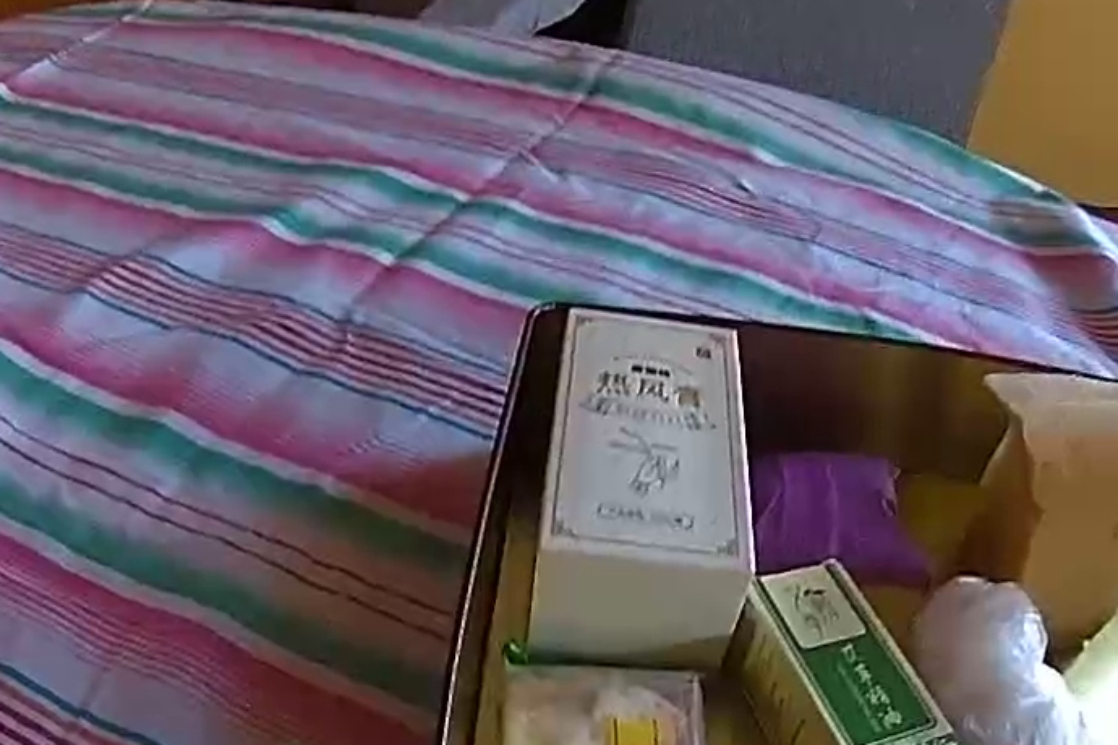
<question>How wide should I open the fingers to get around the white carton at (648, 493) in mm? Number only.</question>
<answer>50</answer>
<question>What's the distance from my viewpoint to the white carton at (648, 493) in mm? Number only.</question>
<answer>245</answer>
